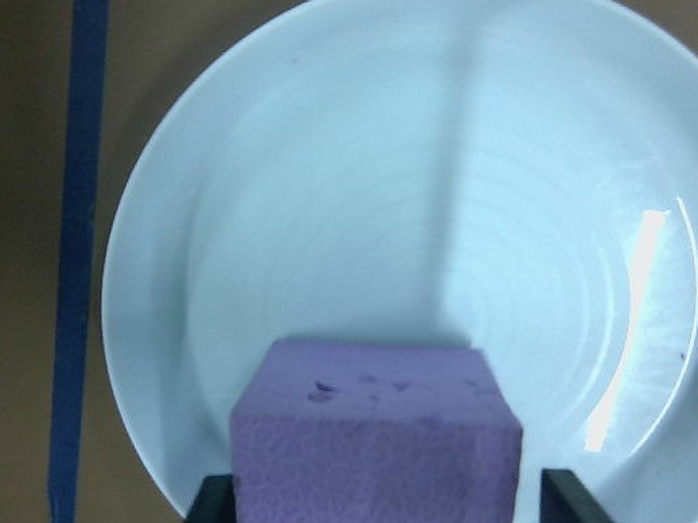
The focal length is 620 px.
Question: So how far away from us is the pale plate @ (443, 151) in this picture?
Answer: 17.8 cm

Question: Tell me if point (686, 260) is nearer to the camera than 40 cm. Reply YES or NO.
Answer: YES

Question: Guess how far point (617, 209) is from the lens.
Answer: 18.1 cm

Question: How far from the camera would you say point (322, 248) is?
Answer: 18.5 cm

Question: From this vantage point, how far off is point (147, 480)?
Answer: 20.5 cm

